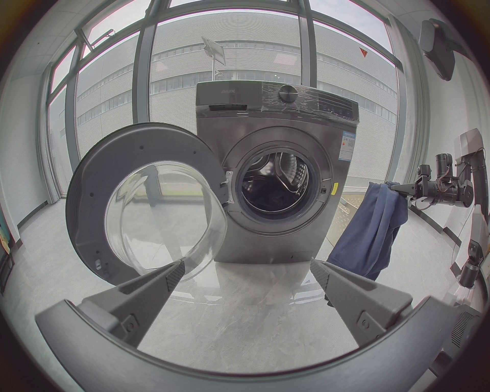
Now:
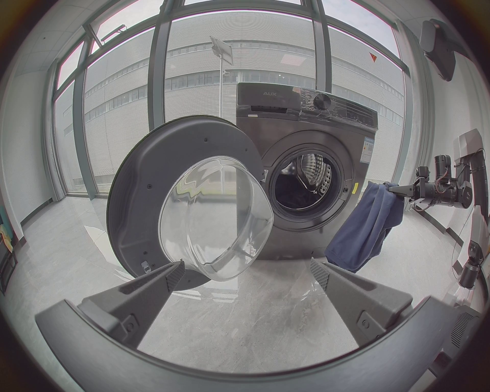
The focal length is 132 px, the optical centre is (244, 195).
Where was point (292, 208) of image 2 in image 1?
[267, 210]
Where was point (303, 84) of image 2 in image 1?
[287, 82]
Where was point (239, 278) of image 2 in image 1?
[213, 281]
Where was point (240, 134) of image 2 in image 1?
[186, 138]
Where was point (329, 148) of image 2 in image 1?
[301, 146]
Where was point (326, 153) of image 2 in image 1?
[297, 151]
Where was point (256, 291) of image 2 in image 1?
[230, 295]
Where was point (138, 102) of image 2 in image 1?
[124, 106]
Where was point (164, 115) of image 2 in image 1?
[150, 117]
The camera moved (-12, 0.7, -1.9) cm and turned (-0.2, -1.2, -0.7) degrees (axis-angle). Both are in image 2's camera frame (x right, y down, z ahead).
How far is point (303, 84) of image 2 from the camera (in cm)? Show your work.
In image 1: (287, 82)
Lens distortion: too large to triangulate
Depth ~ 91.2 cm
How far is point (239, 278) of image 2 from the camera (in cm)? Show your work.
In image 1: (213, 281)
Lens distortion: too large to triangulate
Depth ~ 61.2 cm
